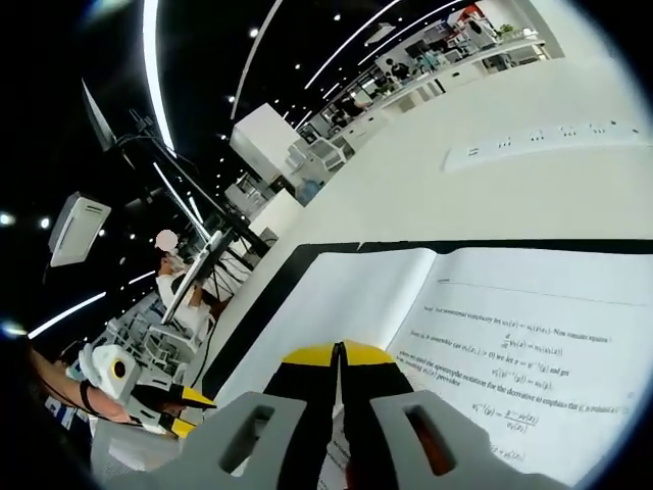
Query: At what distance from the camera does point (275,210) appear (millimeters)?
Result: 1875
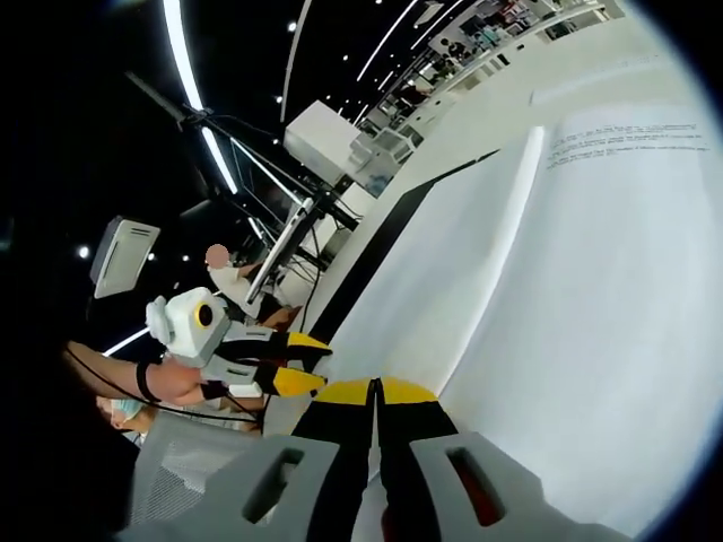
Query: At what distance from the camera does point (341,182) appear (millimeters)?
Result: 4351
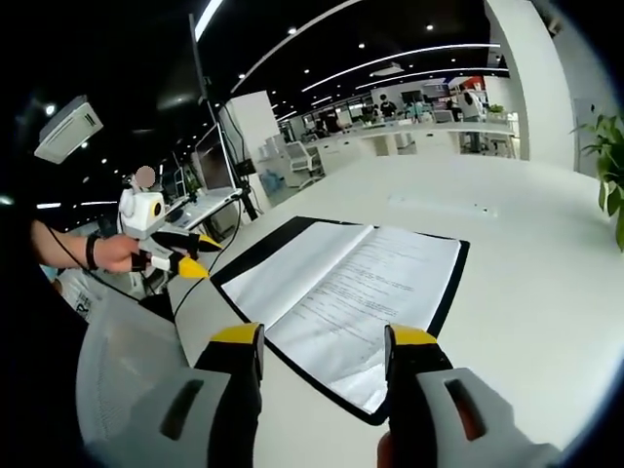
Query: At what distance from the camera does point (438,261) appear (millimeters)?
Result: 283
